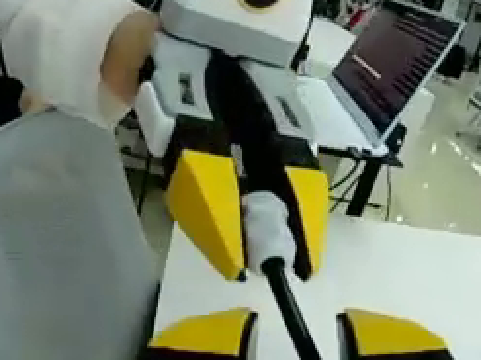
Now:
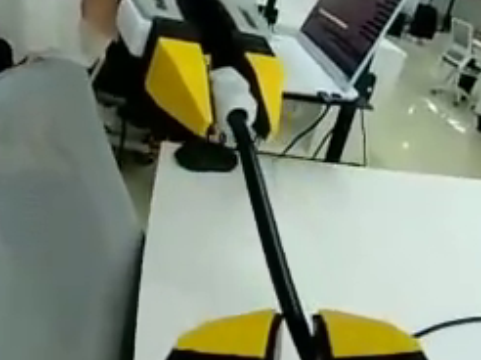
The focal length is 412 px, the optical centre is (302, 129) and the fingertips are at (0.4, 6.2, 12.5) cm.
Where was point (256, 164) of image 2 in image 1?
[292, 301]
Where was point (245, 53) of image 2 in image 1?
[284, 166]
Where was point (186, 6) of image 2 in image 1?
[217, 98]
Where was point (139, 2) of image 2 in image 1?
[162, 91]
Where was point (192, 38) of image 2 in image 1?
[222, 148]
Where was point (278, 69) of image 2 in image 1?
[321, 181]
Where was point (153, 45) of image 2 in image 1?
[175, 156]
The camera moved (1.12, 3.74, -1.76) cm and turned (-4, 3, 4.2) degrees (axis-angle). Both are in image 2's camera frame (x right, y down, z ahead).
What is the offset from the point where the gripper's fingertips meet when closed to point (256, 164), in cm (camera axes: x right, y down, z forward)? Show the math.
Same point in image 1: (292, 301)
Lens distortion: too large to triangulate
Estimated depth ≈ 15.4 cm
Right of the camera = (x - centre x) · depth / focal length = (256 - 302) · 15.4 / 412 = -1.7 cm
Down from the camera = (y - centre y) · depth / focal length = (164 - 129) · 15.4 / 412 = 1.3 cm
From the fingertips = (right, down, depth) - fingertips = (-1.7, 1.3, 15.4) - (0.4, 6.2, 12.5) = (-2.1, -4.9, 2.9) cm
If I closed now, would that point be between the fingertips? no
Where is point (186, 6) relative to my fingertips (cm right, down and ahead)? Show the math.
Same point in image 1: (217, 98)
Lens distortion: too large to triangulate
Estimated depth ≈ 22.8 cm
Right of the camera ≈ -6.8 cm
Down from the camera ≈ -7.2 cm
From the fingertips = (right, down, depth) - fingertips = (-6.8, -7.2, 22.8) - (0.4, 6.2, 12.5) = (-7.2, -13.4, 10.3) cm
If I closed now, would that point be between the fingertips? no
